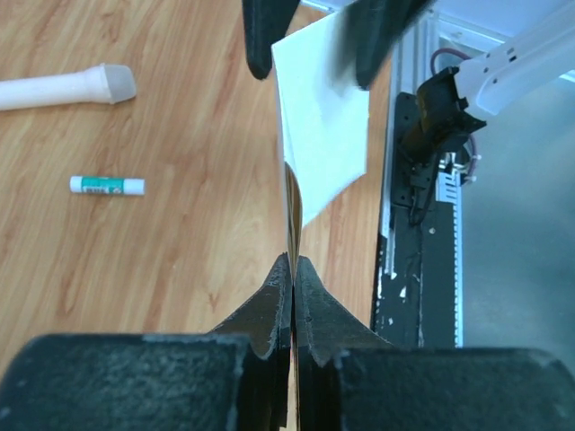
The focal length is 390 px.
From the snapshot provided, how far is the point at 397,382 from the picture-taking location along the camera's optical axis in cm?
3.1

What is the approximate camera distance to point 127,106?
1.717ft

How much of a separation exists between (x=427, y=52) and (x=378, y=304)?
1.522 ft

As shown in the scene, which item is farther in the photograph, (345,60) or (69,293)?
(69,293)

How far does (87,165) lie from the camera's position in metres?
0.486

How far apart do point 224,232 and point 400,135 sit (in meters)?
0.315

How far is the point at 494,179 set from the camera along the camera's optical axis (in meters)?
0.626

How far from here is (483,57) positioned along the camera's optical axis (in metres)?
0.448

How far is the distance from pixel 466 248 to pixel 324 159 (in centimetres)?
47.3

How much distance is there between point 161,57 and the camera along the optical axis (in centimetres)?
55.9

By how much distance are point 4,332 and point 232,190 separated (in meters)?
0.295

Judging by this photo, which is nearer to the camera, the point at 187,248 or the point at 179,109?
the point at 187,248

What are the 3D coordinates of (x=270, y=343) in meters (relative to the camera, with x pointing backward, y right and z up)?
(-0.071, -0.003, -0.024)

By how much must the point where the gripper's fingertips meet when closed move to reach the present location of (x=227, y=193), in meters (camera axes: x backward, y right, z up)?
(-0.367, -0.081, 0.048)

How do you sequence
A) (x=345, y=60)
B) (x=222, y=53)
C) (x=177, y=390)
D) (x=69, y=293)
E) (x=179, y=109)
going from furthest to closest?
(x=222, y=53), (x=179, y=109), (x=69, y=293), (x=345, y=60), (x=177, y=390)

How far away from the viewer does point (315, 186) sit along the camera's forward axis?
0.180 metres

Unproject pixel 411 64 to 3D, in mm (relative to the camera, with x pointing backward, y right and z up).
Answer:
(-667, 216, 262)

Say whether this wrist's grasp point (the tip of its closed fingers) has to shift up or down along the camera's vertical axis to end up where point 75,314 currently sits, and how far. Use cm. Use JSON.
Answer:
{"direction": "down", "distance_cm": 9.1}

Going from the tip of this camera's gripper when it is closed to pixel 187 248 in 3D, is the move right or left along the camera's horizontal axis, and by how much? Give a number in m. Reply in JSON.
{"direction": "left", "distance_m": 0.126}

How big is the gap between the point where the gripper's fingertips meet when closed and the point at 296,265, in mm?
20

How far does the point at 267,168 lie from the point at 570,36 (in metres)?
0.366

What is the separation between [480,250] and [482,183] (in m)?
0.114

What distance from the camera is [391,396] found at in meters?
0.031

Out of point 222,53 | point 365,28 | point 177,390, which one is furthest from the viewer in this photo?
point 222,53

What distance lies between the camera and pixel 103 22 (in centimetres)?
55.6

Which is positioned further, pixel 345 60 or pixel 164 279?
pixel 164 279

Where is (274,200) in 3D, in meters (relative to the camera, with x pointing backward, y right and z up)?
(-0.528, -0.017, 0.020)
